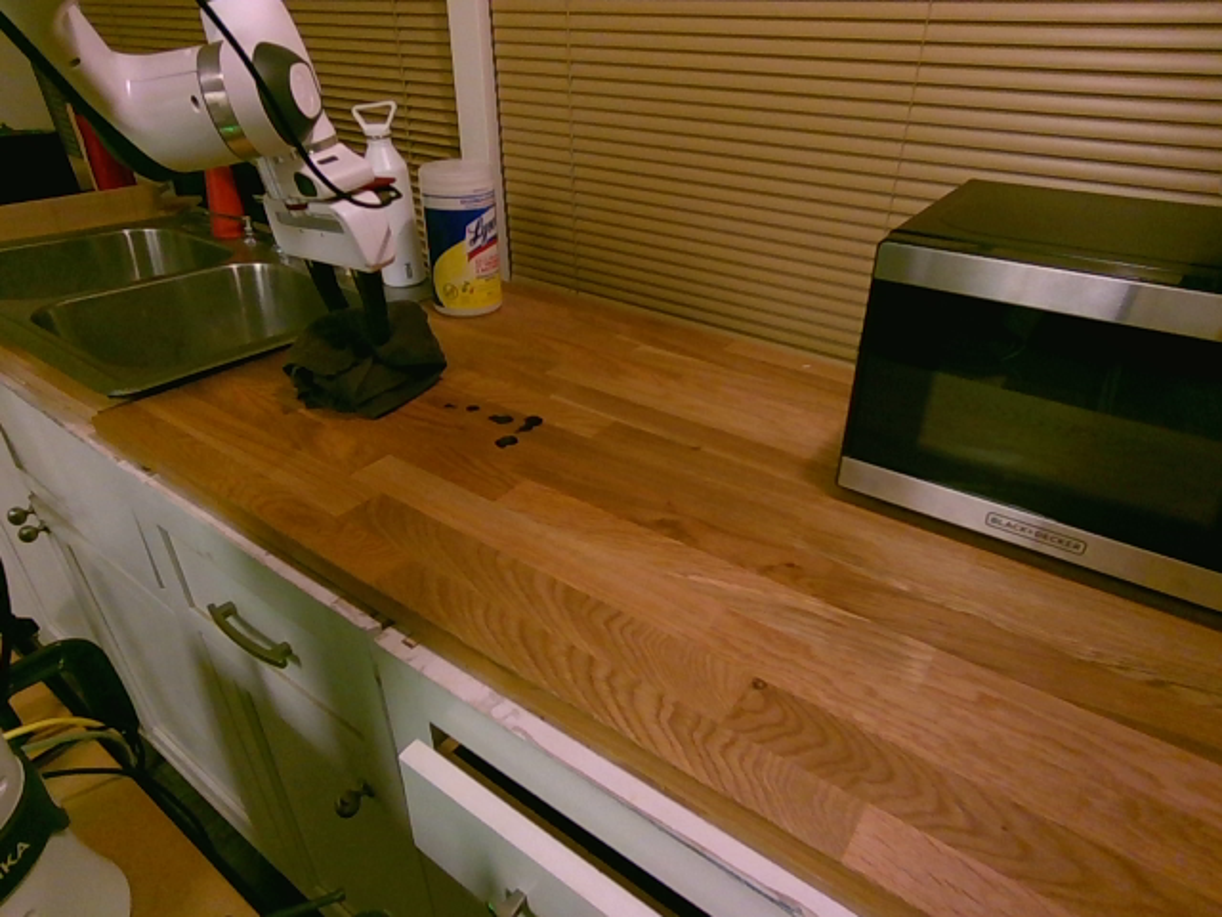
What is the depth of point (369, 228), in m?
0.759
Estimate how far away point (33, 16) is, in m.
0.505
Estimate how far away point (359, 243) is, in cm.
75.5
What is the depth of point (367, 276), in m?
0.808
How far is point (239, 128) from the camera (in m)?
0.646
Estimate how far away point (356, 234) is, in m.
0.750
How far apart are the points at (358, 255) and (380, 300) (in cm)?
7.6
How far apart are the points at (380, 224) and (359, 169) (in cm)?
5.5
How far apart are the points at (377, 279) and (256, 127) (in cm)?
20.2
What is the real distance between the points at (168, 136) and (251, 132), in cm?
6.7
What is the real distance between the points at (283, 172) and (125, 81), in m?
0.148
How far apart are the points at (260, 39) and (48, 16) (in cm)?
17.3
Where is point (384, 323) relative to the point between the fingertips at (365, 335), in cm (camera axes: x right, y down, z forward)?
3.6, -0.6, -4.4
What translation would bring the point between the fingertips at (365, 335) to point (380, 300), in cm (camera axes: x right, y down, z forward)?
3.7, -2.8, -6.0
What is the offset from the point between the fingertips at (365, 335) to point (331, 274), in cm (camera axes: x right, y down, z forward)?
-3.7, -7.0, -1.1
